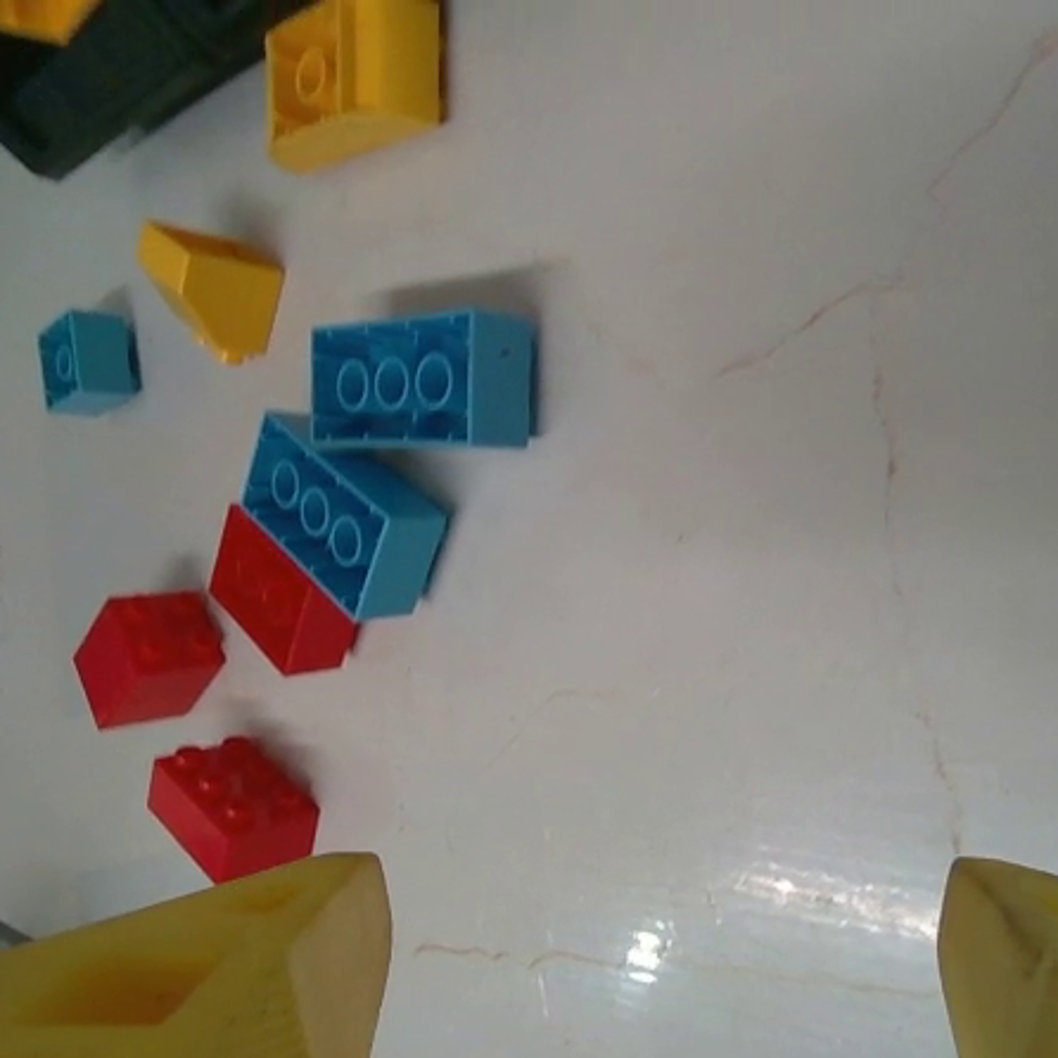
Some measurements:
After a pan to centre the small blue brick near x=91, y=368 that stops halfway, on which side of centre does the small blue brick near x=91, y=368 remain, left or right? left
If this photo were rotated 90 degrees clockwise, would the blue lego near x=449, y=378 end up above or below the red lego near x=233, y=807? below
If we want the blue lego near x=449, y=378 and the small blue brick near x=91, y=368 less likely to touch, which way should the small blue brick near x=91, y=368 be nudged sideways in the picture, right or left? left
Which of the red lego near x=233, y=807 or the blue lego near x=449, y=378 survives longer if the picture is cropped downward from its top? the red lego
